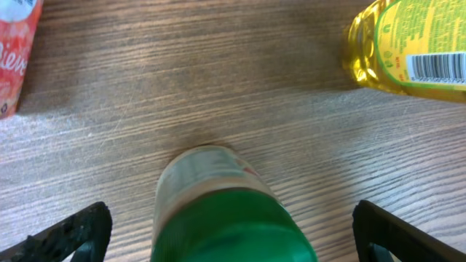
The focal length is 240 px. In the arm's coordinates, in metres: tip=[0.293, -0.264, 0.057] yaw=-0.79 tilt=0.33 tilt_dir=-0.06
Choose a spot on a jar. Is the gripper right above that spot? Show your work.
Jar: at (233, 214)
Where the gripper would land: (231, 215)
Gap right in the image: about -0.001 m
Gap up in the image: about 0.007 m
Image right, in the arm's axes = (cos(yaw), sin(yaw)) = (cos(-0.79), sin(-0.79)) = (0.704, -0.710)
Image up, in the arm's axes = (-sin(yaw), cos(yaw)) = (0.710, 0.704)
Move = gap right * image right + gap up * image up = -0.001 * (0.704, -0.710) + 0.007 * (0.710, 0.704) = (0.004, 0.006) m
Goal = tip + move = (0.293, -0.264) + (0.004, 0.006) = (0.297, -0.258) m
Distance to move = sqrt(0.004^2 + 0.006^2) = 0.007 m
Lined up (within 0.02 m)? 0.007 < 0.02, so yes
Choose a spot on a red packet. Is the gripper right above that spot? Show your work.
Red packet: at (14, 50)
Where the gripper would land: (231, 215)
Gap right in the image: about -0.086 m
Gap up in the image: about 0.064 m
Image right, in the arm's axes = (cos(yaw), sin(yaw)) = (cos(-0.79), sin(-0.79)) = (0.704, -0.710)
Image up, in the arm's axes = (-sin(yaw), cos(yaw)) = (0.710, 0.704)
Move = gap right * image right + gap up * image up = -0.086 * (0.704, -0.710) + 0.064 * (0.710, 0.704) = (-0.015, 0.106) m
Goal = tip + move = (0.293, -0.264) + (-0.015, 0.106) = (0.278, -0.158) m
Distance to move = sqrt((-0.015)^2 + 0.106^2) = 0.107 m
Lined up (within 0.02 m)? 0.107 >= 0.02, so no
